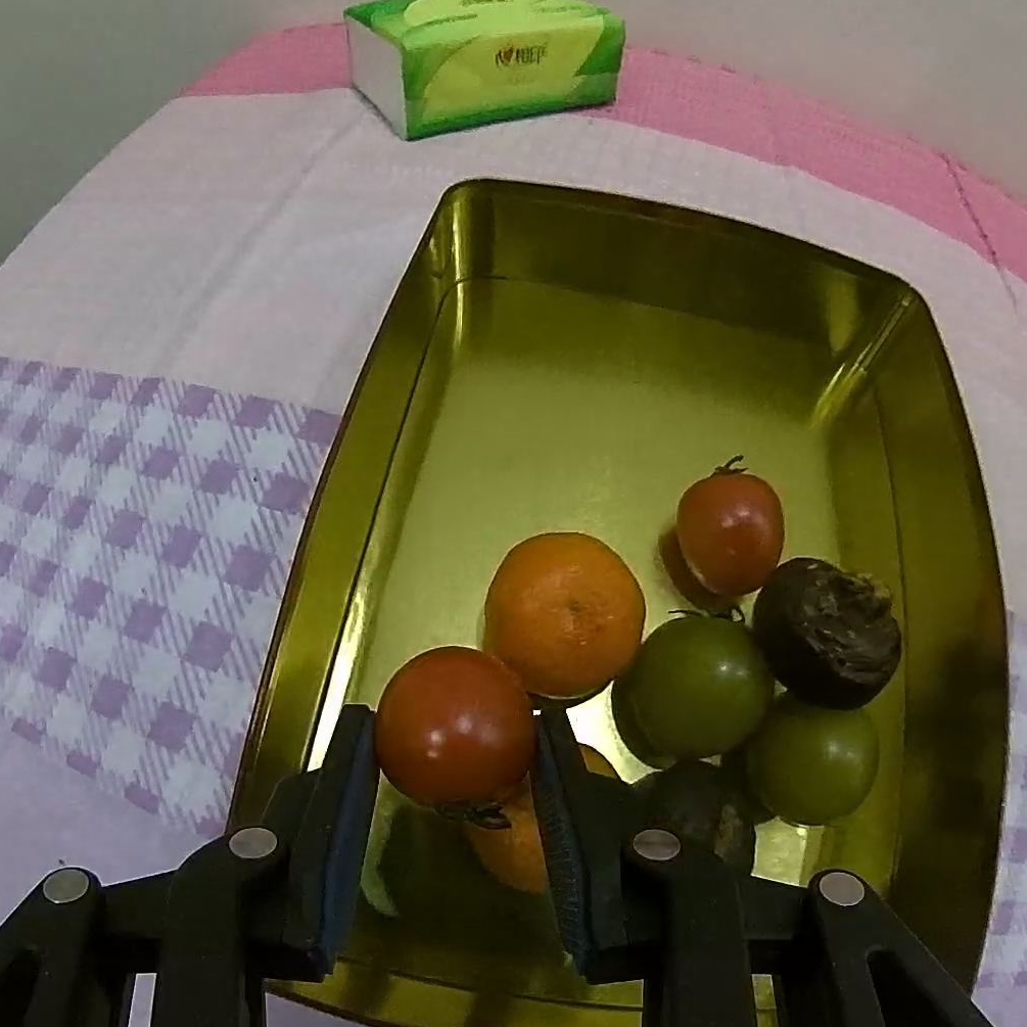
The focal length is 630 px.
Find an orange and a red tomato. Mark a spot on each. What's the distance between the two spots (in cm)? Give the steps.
Orange: pixel (563, 602), depth ≈ 14.7 cm
Red tomato: pixel (456, 736), depth ≈ 10.5 cm
Gap across the image ≈ 3.3 cm
Depth gap = 14.7 - 10.5 = 4.2 cm
Straight-line distance = √(gap across the image² + depth gap²) = √(3.3² + 4.2²) = 5.3 cm
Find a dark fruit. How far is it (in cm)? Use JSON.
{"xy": [825, 625], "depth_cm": 12.1}
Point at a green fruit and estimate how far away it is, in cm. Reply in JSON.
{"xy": [813, 763], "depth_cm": 12.6}
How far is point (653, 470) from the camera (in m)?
0.197
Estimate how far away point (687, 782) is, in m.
0.132
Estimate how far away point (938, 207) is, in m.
0.277
